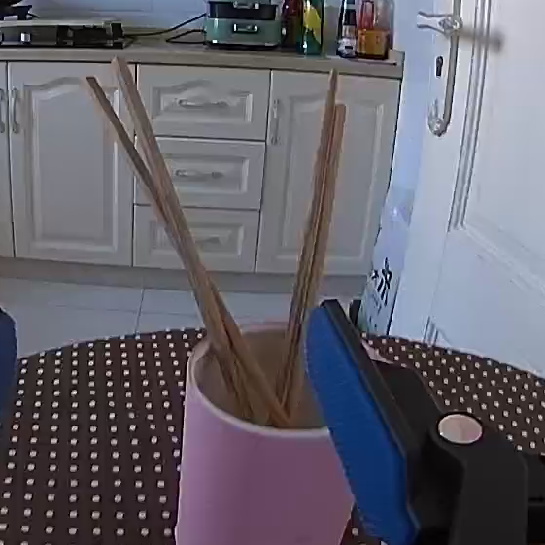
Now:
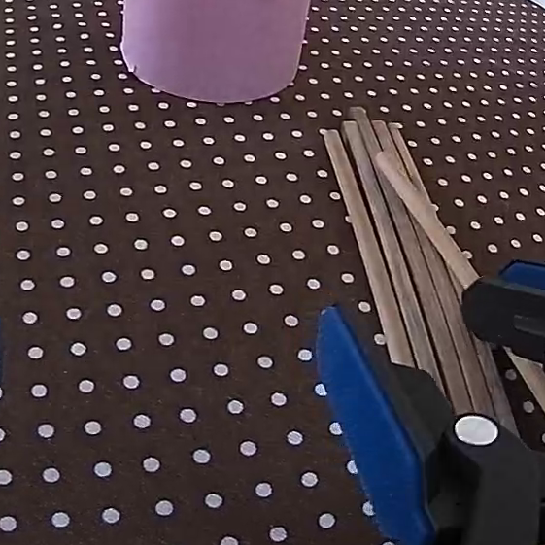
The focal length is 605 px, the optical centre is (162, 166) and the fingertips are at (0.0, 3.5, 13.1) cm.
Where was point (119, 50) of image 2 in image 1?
[173, 536]
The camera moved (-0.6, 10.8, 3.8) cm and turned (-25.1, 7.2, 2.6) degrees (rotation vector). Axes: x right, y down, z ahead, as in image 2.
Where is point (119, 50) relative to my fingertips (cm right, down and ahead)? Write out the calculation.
Match in image 1: (173, 536)
Lens distortion: too large to triangulate
Depth by eye ≈ 27.1 cm
Right of the camera = (x − centre x) × depth ÷ focal length = (119 − 162) × 27.1 ÷ 605 = -1.9 cm
Down from the camera = (y − centre y) × depth ÷ focal length = (50 − 166) × 27.1 ÷ 605 = -5.2 cm
From the fingertips = (right, down, depth) − fingertips = (-1.9, -5.2, 27.1) − (0.0, 3.5, 13.1) = (-1.9, -8.7, 14.0) cm
Between the fingers? no
